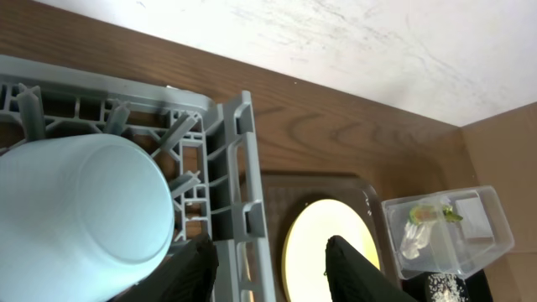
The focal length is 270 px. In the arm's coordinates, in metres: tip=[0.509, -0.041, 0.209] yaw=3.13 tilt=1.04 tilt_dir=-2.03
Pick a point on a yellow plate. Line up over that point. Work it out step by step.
Yellow plate: pixel (327, 219)
Where the gripper would land: (134, 264)
Gap right in the picture ~ 0.253 m
Gap up in the picture ~ 0.071 m
Picture right, in the arm's axes = (cos(yaw), sin(yaw)) = (cos(3.13), sin(3.13)) = (-1.000, 0.012)
Picture up, in the arm's axes = (-sin(yaw), cos(yaw)) = (-0.012, -1.000)
Move = gap right * picture right + gap up * picture up = 0.253 * (-1.000, 0.012) + 0.071 * (-0.012, -1.000) = (-0.254, -0.068) m
New position = tip + move = (0.509, -0.041) + (-0.254, -0.068) = (0.255, -0.109) m
Length of the move = sqrt((-0.254)**2 + (-0.068)**2) = 0.263 m
Lined up before the move (within 0.02 m)? 0.263 >= 0.02, so no
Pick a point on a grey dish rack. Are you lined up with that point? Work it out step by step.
Grey dish rack: pixel (60, 101)
Where the gripper would land: (134, 264)
Gap right in the picture ~ -0.095 m
Gap up in the picture ~ 0.136 m
Picture right, in the arm's axes = (cos(yaw), sin(yaw)) = (cos(3.13), sin(3.13)) = (-1.000, 0.012)
Picture up, in the arm's axes = (-sin(yaw), cos(yaw)) = (-0.012, -1.000)
Move = gap right * picture right + gap up * picture up = -0.095 * (-1.000, 0.012) + 0.136 * (-0.012, -1.000) = (0.093, -0.137) m
New position = tip + move = (0.509, -0.041) + (0.093, -0.137) = (0.602, -0.178) m
Length of the move = sqrt(0.093**2 + (-0.137)**2) = 0.166 m
Lined up (within 0.02 m)? 0.166 >= 0.02, so no
